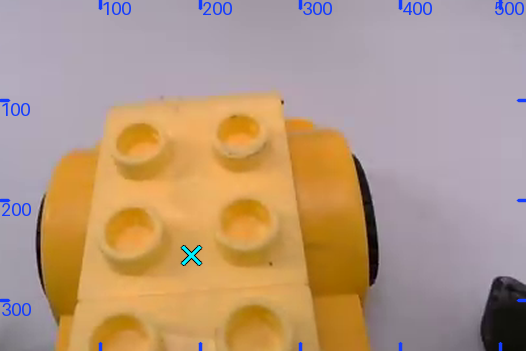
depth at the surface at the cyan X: 7.0 centimeters
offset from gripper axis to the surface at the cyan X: left by 0.6 centimeters / up by 2.6 centimeters
